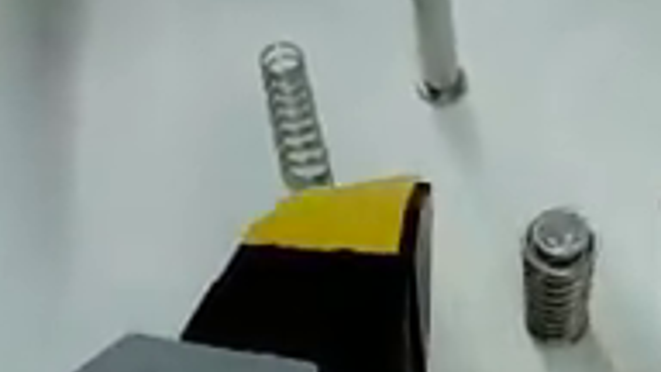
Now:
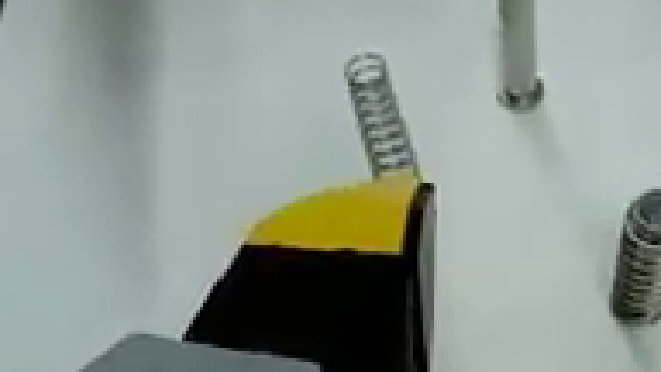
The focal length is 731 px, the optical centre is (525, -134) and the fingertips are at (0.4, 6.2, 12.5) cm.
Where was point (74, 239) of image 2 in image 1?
out of view
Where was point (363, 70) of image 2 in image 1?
[278, 60]
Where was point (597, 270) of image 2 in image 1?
[520, 279]
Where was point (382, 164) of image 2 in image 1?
[292, 160]
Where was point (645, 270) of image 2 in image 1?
[560, 287]
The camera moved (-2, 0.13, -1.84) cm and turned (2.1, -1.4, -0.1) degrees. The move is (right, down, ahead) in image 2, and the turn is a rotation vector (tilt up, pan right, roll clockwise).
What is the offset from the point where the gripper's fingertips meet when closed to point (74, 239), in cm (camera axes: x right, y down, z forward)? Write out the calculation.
Match in image 1: out of view, so can't triangulate
Depth by eye ~ 18.9 cm
Right of the camera ~ -15.3 cm
Down from the camera ~ 12.7 cm
From the fingertips = (right, down, depth) - fingertips = (-15.3, 12.7, 18.9) - (0.4, 6.2, 12.5) = (-15.7, 6.5, 6.4) cm
Between the fingers? no
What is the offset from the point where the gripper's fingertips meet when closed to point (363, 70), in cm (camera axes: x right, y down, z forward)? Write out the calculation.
Match in image 1: (278, 60)
Lens distortion: too large to triangulate
Depth by eye ~ 25.5 cm
Right of the camera ~ -5.9 cm
Down from the camera ~ 7.5 cm
From the fingertips = (right, down, depth) - fingertips = (-5.9, 7.5, 25.5) - (0.4, 6.2, 12.5) = (-6.3, 1.3, 13.0) cm
Between the fingers? no
